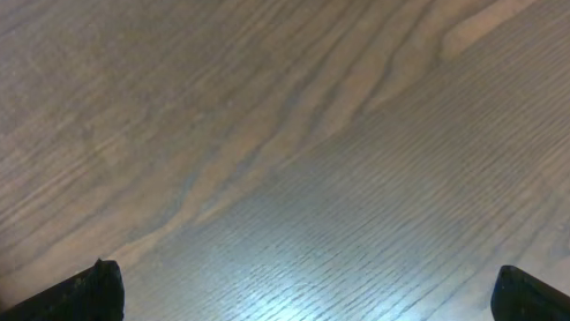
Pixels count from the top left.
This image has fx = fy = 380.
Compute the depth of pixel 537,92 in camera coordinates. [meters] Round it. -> 0.27 meters.
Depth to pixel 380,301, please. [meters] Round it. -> 0.29 meters.
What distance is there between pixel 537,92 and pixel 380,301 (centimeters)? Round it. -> 20 centimeters.
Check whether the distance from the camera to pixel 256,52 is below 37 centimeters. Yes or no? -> Yes.
